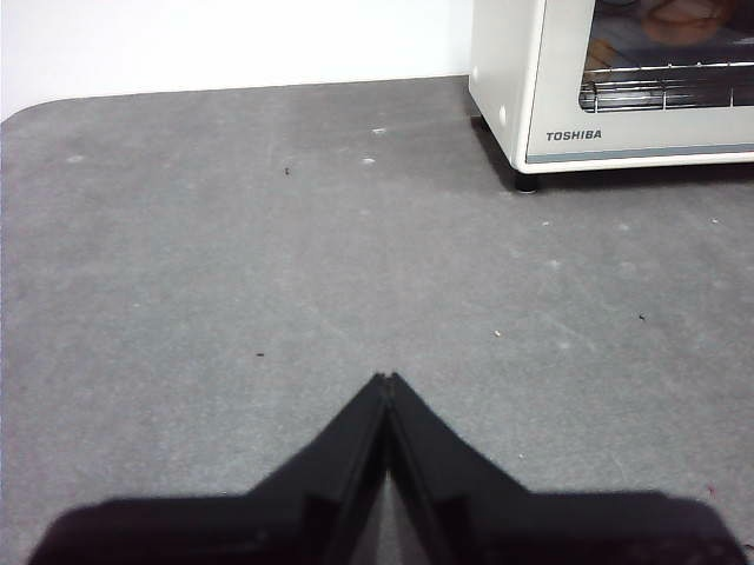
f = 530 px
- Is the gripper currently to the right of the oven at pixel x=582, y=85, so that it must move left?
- nope
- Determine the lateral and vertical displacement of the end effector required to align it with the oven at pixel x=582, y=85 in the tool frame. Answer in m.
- right 0.135 m; up 0.069 m
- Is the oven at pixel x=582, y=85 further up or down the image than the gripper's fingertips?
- up
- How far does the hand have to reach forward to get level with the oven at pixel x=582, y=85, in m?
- 0.292 m
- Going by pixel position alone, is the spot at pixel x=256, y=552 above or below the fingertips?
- below
